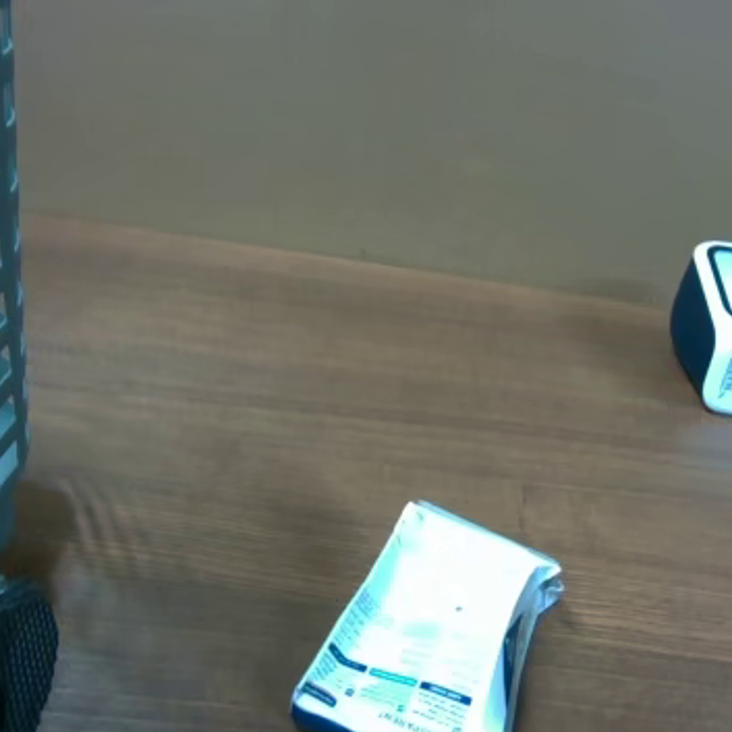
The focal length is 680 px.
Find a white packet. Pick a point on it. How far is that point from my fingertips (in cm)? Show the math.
Where the fingertips would meet: pixel (397, 613), depth ≈ 9.5 cm
White packet: pixel (409, 683), depth ≈ 24.8 cm
Ahead = object depth − fingertip depth = 24.8 − 9.5 = 15.3 cm
Right of the fingertips ≈ 0.3 cm
Down from the fingertips ≈ 8.0 cm
Straight-line distance = √(ahead² + right² + down²) = √(15.3² + 0.3² + 8.0²) = 17.3 cm
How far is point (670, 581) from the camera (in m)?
0.339
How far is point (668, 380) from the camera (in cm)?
51.0
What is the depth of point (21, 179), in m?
0.610
